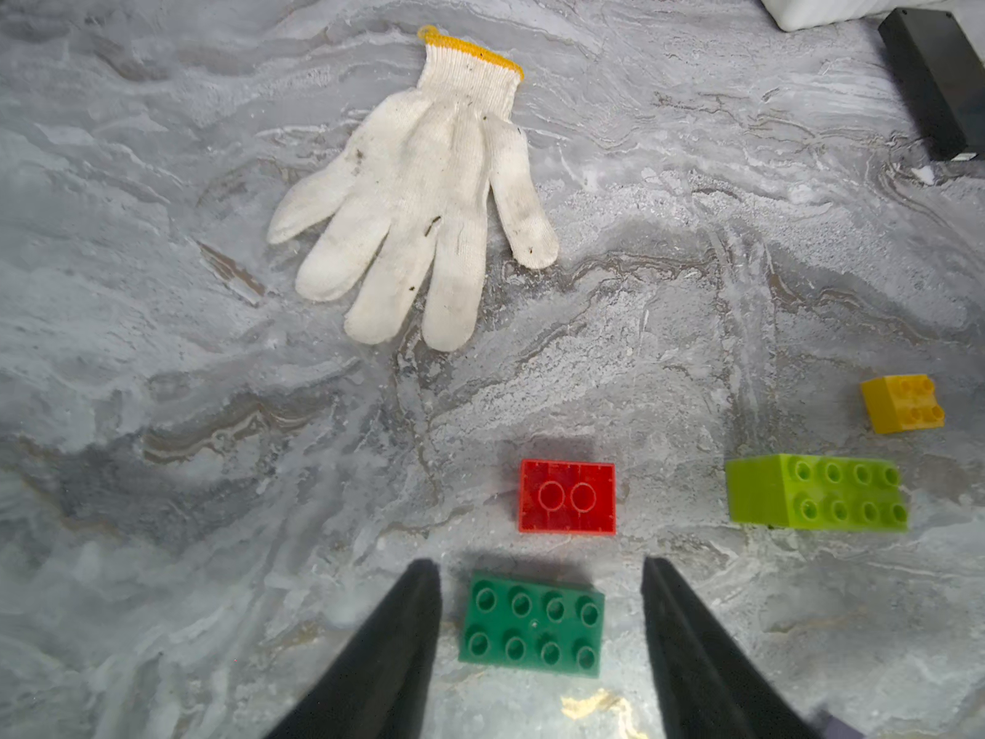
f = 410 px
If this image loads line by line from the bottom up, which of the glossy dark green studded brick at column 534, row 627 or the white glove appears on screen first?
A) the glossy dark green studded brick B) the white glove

A)

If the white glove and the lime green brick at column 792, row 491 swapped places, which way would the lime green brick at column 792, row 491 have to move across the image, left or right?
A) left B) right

A)

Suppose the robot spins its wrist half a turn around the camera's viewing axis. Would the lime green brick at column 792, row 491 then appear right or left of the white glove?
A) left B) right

A)

